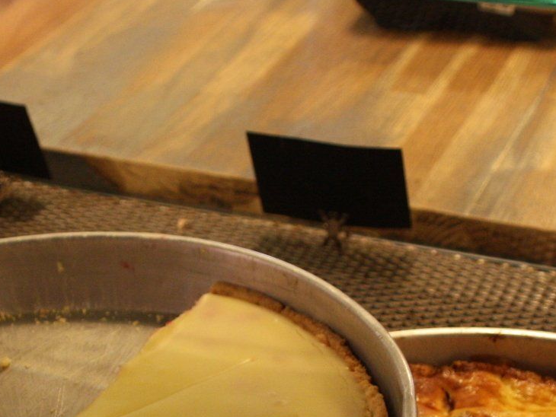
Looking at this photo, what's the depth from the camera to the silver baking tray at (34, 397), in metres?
~0.636 m
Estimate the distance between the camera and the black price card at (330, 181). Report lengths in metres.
~0.727 m
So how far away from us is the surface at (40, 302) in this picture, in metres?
~0.679 m
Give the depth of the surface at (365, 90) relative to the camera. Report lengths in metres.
~0.900 m
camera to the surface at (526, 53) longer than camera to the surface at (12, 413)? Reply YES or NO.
YES
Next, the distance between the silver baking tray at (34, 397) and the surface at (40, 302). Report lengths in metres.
~0.061 m
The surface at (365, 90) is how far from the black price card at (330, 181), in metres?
~0.193 m
